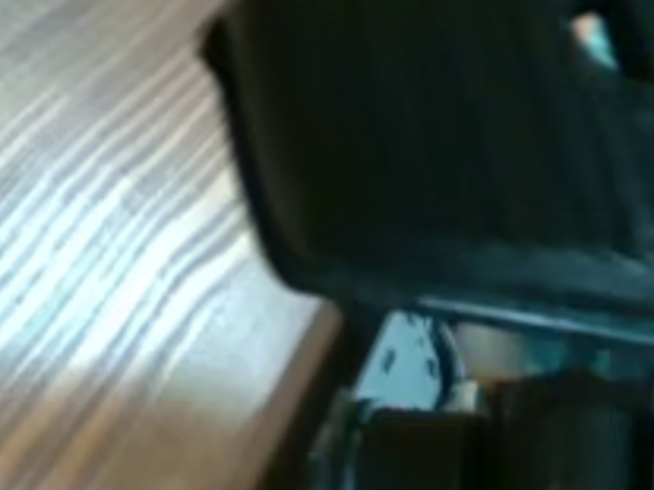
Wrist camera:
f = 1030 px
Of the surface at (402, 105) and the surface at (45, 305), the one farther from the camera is the surface at (45, 305).
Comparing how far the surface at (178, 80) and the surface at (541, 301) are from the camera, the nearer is the surface at (541, 301).
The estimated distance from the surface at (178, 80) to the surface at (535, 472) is 21.1 centimetres.
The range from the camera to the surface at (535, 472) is 41.1 centimetres.
